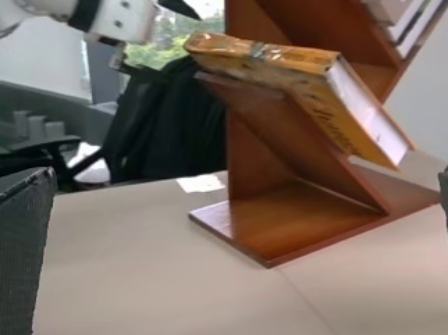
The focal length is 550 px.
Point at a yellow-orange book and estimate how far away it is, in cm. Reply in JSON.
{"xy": [319, 79], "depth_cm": 40.5}
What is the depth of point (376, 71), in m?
0.611
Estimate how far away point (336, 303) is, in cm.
48.2
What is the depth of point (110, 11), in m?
0.504
